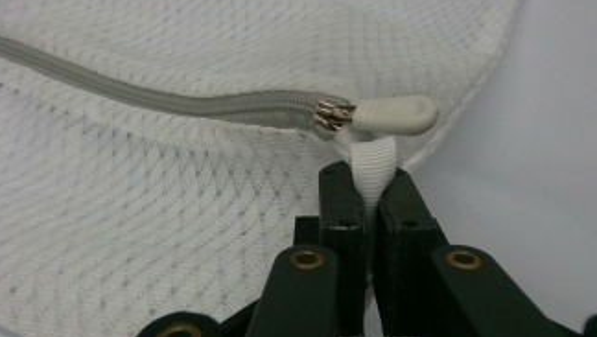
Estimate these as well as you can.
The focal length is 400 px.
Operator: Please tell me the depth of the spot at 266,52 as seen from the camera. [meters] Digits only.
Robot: 0.19
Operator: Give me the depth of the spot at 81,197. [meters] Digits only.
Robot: 0.14
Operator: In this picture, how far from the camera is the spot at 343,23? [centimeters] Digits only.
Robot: 20
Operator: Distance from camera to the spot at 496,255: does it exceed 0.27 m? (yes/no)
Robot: no
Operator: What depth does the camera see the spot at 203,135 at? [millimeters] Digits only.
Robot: 154
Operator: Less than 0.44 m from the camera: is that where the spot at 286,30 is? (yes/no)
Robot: yes
